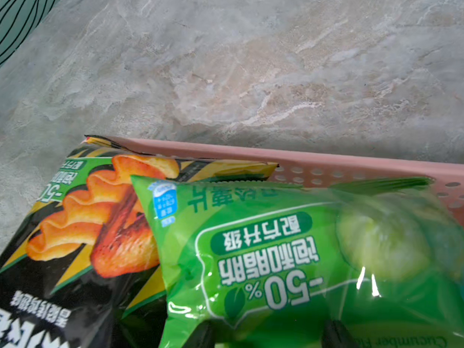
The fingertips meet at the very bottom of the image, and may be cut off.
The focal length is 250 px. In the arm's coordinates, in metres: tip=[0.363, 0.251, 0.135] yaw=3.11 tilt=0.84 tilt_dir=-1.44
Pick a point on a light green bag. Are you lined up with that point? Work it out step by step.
Light green bag: at (287, 266)
Spot straight below the gripper: (266, 336)
Offset right in the image ≈ 0.010 m
Offset up in the image ≈ 0.022 m
Image right, in the arm's axes = (cos(yaw), sin(yaw)) = (cos(3.11), sin(3.11)) = (-1.000, 0.032)
Image up, in the arm's axes = (-sin(yaw), cos(yaw)) = (-0.032, -1.000)
Move = offset right × image right + offset up × image up = 0.010 × (-1.000, 0.032) + 0.022 × (-0.032, -1.000) = (-0.011, -0.022) m
New position = tip + move = (0.363, 0.251) + (-0.011, -0.022) = (0.352, 0.229) m
Distance to move = √((-0.011)² + (-0.022)²) = 0.025 m
Lined up (within 0.02 m)? 0.025 ≥ 0.02, so no
